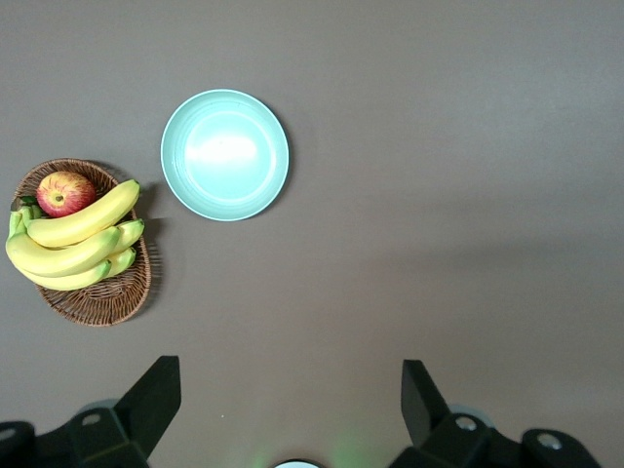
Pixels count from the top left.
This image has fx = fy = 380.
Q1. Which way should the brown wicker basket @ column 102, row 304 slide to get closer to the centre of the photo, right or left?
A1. right

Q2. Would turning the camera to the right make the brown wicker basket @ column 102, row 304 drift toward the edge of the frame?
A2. yes

